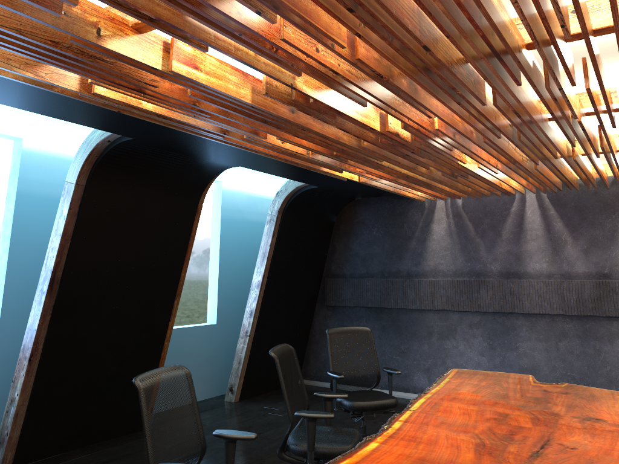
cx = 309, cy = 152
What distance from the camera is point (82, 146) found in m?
5.19

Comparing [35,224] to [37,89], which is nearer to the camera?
[37,89]

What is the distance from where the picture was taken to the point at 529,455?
2955mm

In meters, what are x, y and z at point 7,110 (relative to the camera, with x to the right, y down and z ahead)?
(-3.33, -0.47, 5.85)

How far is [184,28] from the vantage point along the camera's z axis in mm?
2485

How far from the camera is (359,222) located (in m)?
8.93

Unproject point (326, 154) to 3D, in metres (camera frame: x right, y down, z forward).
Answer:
(0.16, 0.02, 5.03)

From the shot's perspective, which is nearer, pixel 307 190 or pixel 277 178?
pixel 307 190

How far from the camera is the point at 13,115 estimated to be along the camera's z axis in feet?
19.4

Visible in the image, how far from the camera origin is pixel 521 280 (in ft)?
24.2

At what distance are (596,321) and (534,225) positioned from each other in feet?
4.64

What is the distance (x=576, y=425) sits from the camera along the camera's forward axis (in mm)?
3570

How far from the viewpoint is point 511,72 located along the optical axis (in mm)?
2982

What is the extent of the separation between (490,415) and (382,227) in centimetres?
493

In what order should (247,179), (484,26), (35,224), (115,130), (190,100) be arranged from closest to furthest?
(484,26) → (190,100) → (115,130) → (35,224) → (247,179)

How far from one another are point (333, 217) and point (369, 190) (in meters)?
1.32

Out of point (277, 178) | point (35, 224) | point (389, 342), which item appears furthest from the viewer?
point (277, 178)

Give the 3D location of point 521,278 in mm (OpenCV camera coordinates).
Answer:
(2963, 1762, 7392)

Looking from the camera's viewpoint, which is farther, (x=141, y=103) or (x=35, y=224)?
(x=35, y=224)

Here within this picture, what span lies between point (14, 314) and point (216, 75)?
4.14m

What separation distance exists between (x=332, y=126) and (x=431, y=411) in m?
2.31

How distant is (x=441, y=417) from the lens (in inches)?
147

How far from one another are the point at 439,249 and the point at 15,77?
650 centimetres
